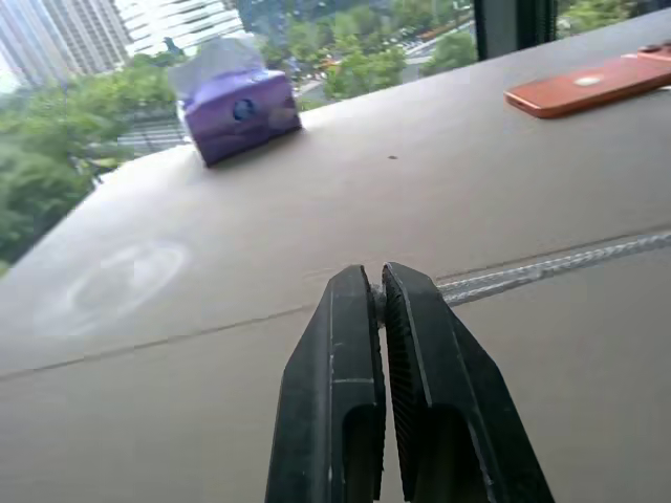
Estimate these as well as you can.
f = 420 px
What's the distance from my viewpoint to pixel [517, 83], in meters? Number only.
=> 0.423
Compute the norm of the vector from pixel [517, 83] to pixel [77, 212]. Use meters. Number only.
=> 0.518
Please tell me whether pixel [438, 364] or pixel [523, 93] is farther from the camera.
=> pixel [523, 93]
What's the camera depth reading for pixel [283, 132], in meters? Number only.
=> 0.493
